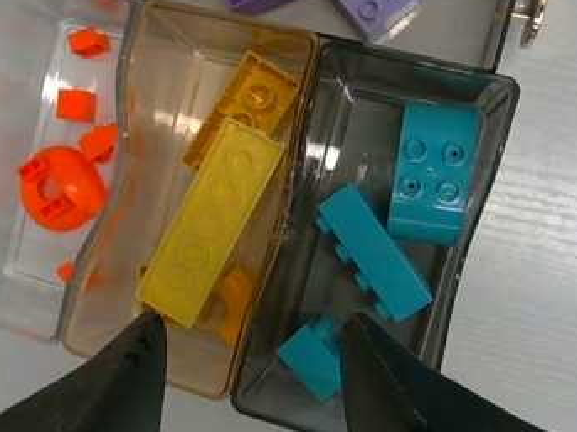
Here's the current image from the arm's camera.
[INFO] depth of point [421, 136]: 0.29 m
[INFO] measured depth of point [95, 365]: 0.11 m
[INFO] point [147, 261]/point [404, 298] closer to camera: point [404, 298]
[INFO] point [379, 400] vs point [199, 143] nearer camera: point [379, 400]
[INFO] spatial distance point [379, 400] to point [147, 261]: 0.26 m
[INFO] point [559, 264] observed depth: 0.31 m
